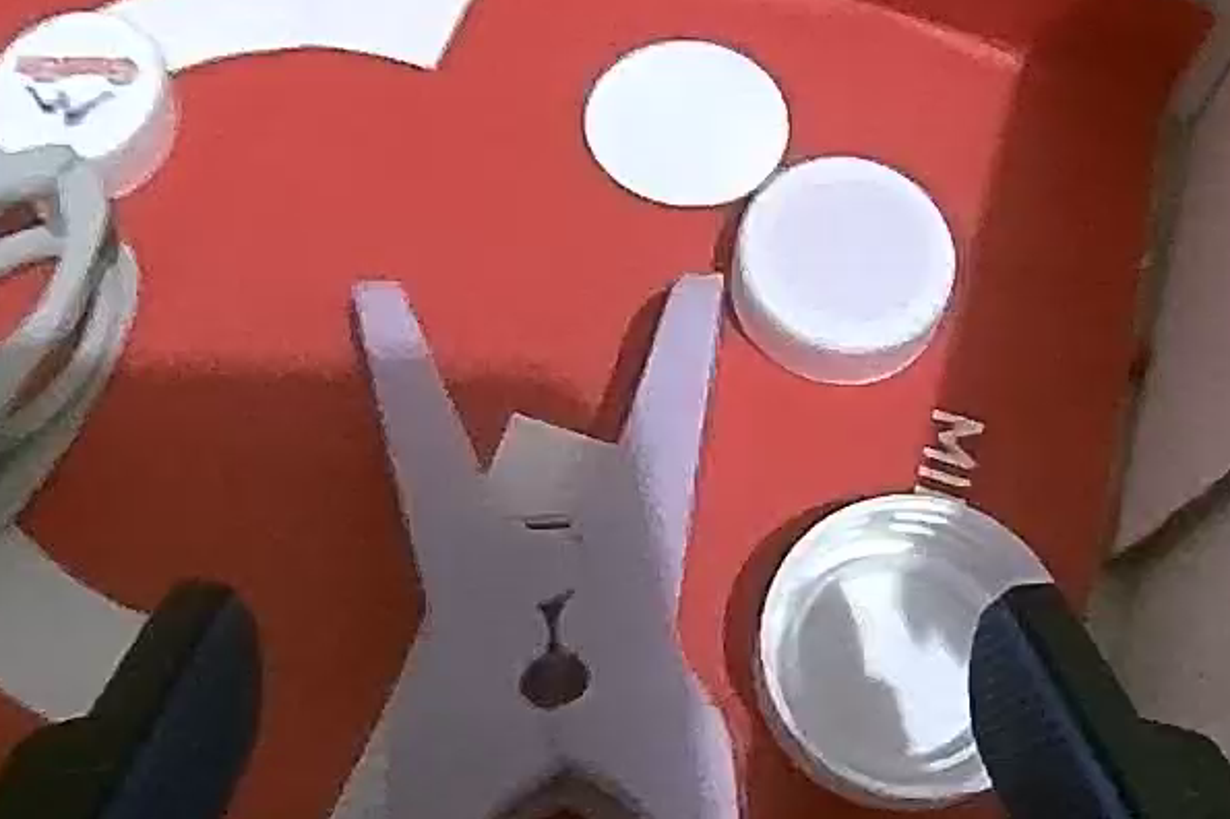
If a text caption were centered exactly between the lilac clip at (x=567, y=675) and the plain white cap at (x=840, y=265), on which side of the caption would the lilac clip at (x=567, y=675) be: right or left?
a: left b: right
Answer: a: left
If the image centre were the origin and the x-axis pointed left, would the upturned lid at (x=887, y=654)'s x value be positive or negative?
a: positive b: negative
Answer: b: negative
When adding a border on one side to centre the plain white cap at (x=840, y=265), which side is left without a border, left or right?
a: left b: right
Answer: a: left
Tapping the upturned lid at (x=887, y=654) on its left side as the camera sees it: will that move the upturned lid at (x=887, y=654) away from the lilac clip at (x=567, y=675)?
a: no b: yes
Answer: b: yes
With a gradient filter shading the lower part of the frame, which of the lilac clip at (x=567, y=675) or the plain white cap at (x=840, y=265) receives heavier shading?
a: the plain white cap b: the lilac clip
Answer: b: the lilac clip
